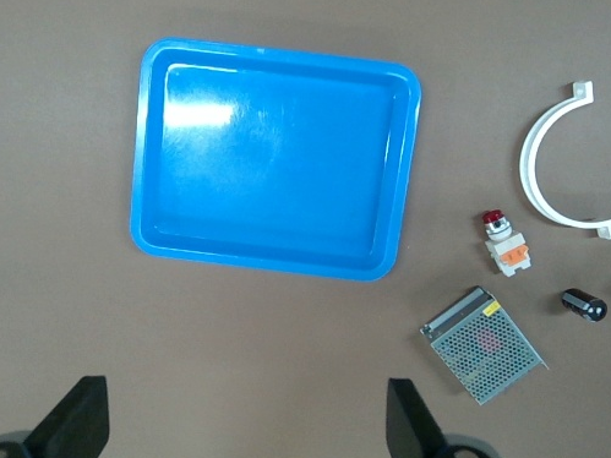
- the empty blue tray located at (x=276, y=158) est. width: 33.7 centimetres.
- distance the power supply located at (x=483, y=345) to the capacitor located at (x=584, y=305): 13.2 centimetres.
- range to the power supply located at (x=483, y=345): 59.6 centimetres.
